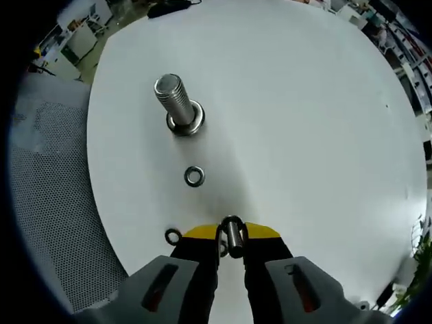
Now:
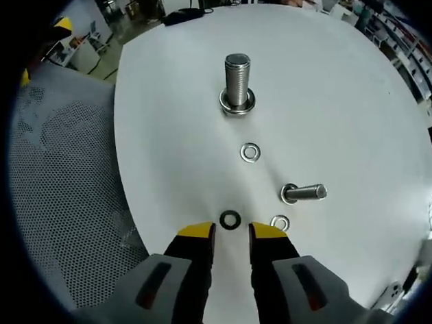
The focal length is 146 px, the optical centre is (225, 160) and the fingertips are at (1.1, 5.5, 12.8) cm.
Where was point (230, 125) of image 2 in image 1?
[179, 144]
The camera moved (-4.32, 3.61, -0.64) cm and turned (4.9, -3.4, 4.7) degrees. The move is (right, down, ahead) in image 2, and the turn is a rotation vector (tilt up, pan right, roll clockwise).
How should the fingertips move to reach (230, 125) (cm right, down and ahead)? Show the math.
In image 1: (179, 144)
Lens distortion: small
With the camera's turn undone = (179, 144) rotated by (-4.9, 3.4, -4.7) degrees = (188, 160)
Parallax in x = 188 - 230 = -42 px
Pixels from centre = 188 - 225 = -37 px
Depth = (focal length * move right - pixels from centre * move ahead) / parallax = (146 * (-4.32) - (-37) * (-0.64)) / (-42) = (-630.72 - 23.68) / (-42) = -654.4 / (-42) = 15.6 cm
Right of the camera = (x - centre x) * depth / focal length = (230 - 225) * 15.6 / 146 = 0.5 cm
Down from the camera = (y - centre y) * depth / focal length = (125 - 160) * 15.6 / 146 = -3.7 cm
Offset = (right, down, depth) - fingertips = (0.5, -3.7, 15.6) - (1.1, 5.5, 12.8) = (-0.6, -9.2, 2.8) cm
If I closed now, would that point be between the fingertips? no
